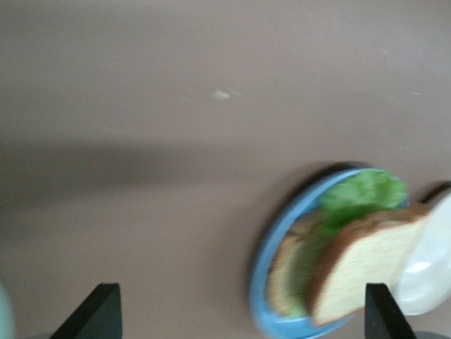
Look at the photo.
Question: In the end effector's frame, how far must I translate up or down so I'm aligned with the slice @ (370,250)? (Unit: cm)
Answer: For the arm to point straight at the slice @ (370,250), its up/down shift in the gripper frame is 6.8 centimetres down.

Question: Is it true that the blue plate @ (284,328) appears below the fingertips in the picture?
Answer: Yes.

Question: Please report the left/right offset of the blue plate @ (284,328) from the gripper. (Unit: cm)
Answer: Approximately 2.4 centimetres right.

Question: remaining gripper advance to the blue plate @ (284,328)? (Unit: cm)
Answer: Around 24.8 centimetres forward.

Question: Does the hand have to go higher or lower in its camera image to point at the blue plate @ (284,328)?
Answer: It has to go down to point at the blue plate @ (284,328).

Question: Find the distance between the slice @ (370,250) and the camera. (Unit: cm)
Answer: 39.5 centimetres.

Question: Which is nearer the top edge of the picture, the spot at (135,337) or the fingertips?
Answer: The fingertips are nearer the top of the picture than the spot at (135,337).

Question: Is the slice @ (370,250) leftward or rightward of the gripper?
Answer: Confirmed: right.

